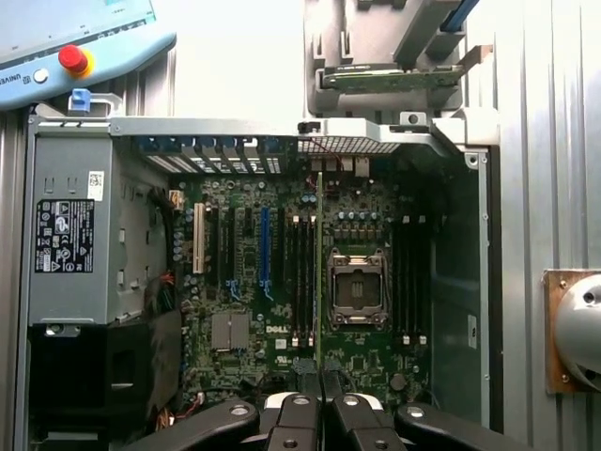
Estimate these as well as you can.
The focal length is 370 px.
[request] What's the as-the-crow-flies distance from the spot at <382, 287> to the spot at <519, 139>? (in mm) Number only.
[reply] 278
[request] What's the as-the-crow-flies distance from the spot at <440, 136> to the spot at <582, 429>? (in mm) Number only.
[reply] 457
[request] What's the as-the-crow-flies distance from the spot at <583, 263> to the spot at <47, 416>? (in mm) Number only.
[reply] 642
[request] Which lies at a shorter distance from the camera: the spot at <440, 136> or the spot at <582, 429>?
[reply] spot at <440, 136>
